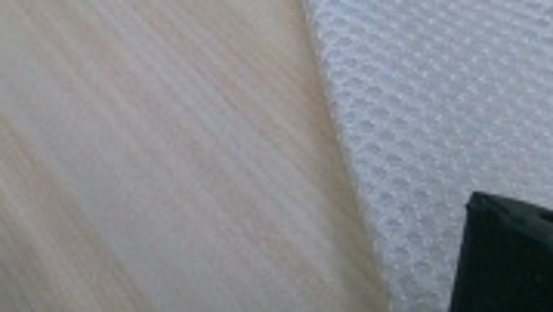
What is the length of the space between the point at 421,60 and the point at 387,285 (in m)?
0.049

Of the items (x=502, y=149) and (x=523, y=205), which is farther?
(x=502, y=149)

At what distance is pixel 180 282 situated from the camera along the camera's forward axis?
0.393 ft

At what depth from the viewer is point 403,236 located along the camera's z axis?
12.4 centimetres

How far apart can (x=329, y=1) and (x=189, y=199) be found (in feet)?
0.181

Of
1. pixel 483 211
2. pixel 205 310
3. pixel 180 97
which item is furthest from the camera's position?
pixel 180 97

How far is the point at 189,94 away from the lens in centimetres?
14.2

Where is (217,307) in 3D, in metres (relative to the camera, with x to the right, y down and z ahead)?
(-0.010, 0.027, 0.118)

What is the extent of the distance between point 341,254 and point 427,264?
0.048 feet

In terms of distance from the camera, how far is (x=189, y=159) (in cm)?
13.3

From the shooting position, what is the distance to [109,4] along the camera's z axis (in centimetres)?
15.2

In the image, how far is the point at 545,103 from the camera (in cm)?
14.3

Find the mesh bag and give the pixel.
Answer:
[539,66]

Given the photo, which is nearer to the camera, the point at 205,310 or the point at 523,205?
the point at 523,205

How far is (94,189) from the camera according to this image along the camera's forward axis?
12.6cm

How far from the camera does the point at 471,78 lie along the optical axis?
0.145 metres

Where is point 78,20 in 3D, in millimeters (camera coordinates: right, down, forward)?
(-45, -31, 148)
